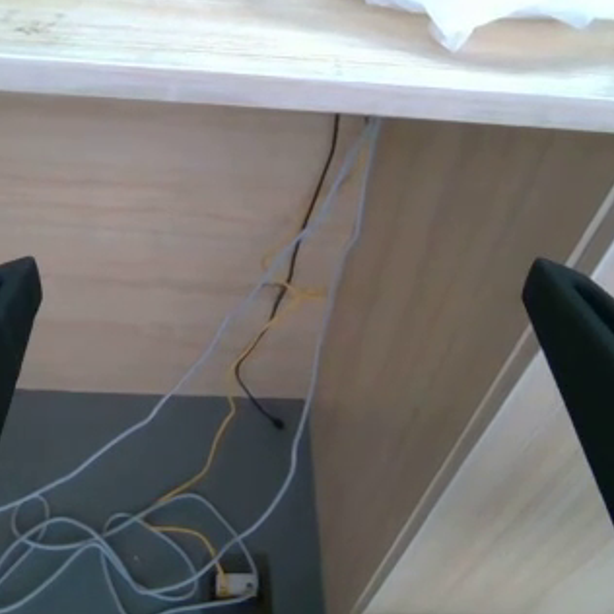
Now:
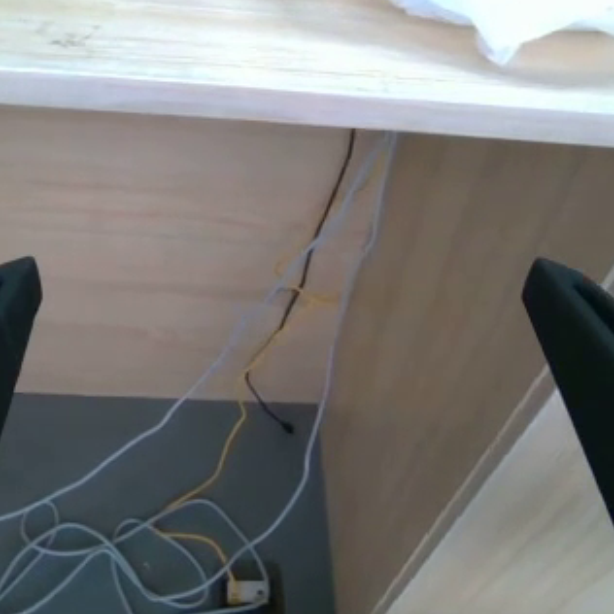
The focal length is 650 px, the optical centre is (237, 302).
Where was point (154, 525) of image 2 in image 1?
[144, 519]
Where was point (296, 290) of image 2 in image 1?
[283, 285]
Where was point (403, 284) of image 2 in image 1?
[385, 277]
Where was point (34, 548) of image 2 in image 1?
[24, 542]
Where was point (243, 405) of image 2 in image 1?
[233, 400]
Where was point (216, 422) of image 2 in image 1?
[206, 417]
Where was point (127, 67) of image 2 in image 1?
[88, 51]
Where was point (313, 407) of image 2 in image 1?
[300, 401]
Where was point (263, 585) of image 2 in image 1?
[251, 578]
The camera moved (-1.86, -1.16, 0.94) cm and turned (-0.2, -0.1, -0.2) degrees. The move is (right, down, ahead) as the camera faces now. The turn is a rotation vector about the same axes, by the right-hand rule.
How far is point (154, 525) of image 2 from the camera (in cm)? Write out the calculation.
In image 1: (144, 519)
Lens distortion: small
Without the rotation = (144, 519) rotated by (0.2, 0.1, 0.2) degrees = (145, 516)
Parallax in x = 145 − 154 = -9 px, too small to triangulate
Estimated depth ≈ 112.2 cm
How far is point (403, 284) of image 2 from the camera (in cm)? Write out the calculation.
In image 1: (385, 277)
Lens distortion: small
Without the rotation = (385, 277) rotated by (0.2, 0.1, 0.2) degrees = (386, 275)
Parallax in x = 386 − 403 = -17 px
Pixels from centre = 386 − 237 = 149 px
Depth = (focal length × move right − pixels from centre × move ahead) / parallax = (650 × (-1.86) − 149 × 0.94) / (-17) = (-1209 − 140.06) / (-17) = -1349.06 / (-17) = 79.4 cm
